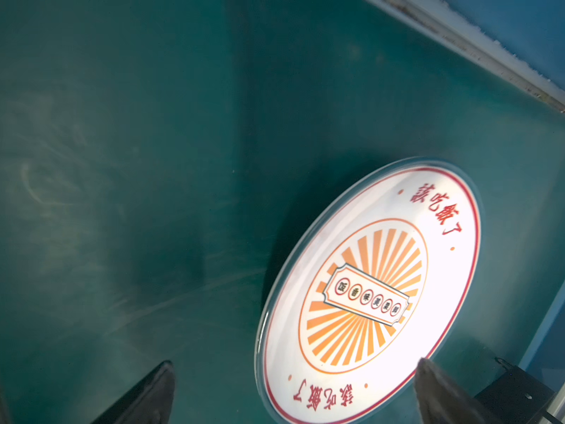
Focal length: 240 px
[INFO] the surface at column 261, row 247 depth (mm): 131
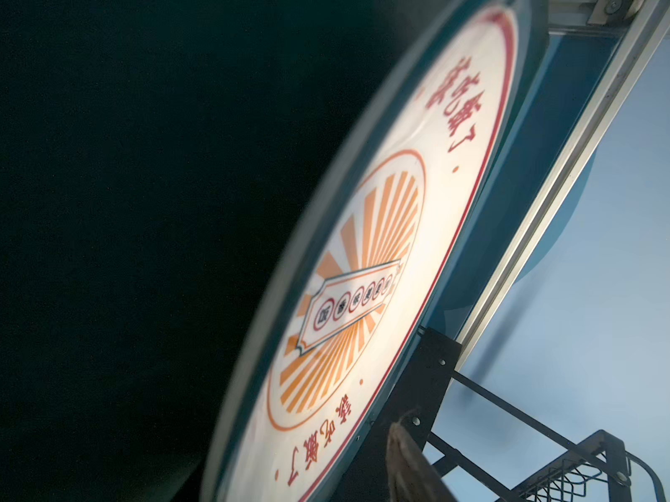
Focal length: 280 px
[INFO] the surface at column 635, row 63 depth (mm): 324
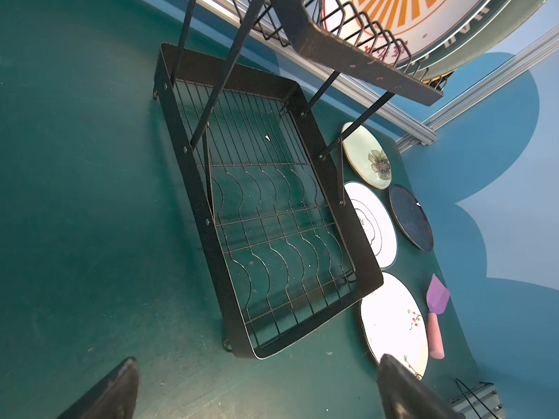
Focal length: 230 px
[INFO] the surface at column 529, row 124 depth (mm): 699
